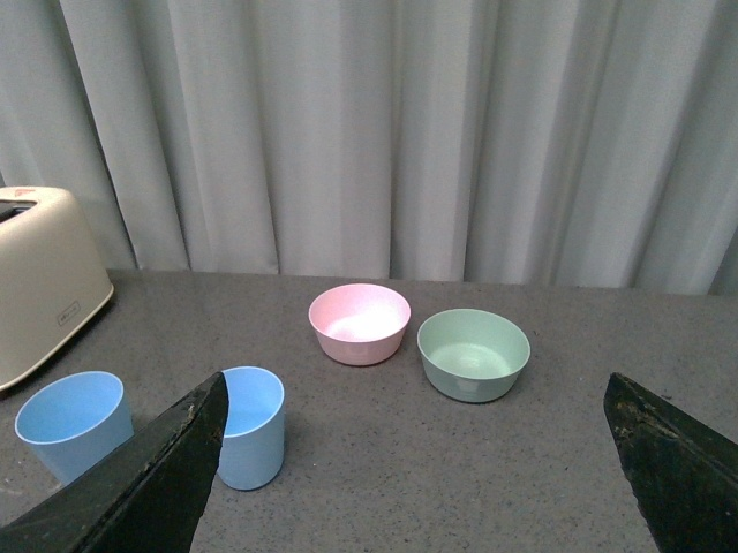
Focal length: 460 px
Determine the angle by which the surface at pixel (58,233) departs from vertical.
4 deg
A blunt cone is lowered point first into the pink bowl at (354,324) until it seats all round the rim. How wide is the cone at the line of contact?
5 inches
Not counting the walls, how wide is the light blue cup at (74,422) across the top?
3 inches
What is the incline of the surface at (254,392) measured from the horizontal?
83 deg
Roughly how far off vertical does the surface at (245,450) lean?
7 deg
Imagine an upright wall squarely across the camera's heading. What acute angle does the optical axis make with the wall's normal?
30 deg
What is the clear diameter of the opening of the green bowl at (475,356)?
4 inches
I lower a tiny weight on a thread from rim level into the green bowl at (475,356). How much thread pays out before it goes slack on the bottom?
2 inches
